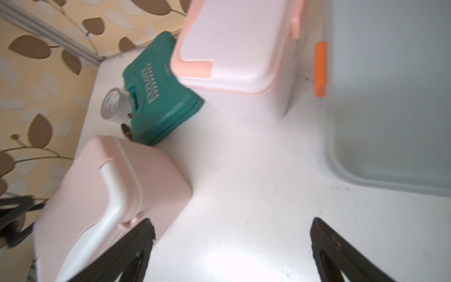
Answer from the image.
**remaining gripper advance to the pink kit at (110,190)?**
10.2 centimeters

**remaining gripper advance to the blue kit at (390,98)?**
5.6 centimeters

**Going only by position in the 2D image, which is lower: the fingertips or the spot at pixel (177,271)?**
the spot at pixel (177,271)

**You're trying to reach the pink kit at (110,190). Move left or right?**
left

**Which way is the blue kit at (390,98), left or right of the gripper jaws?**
right

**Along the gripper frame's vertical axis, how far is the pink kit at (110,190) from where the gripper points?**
down: 7.0 centimeters

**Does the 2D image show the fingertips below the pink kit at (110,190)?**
yes

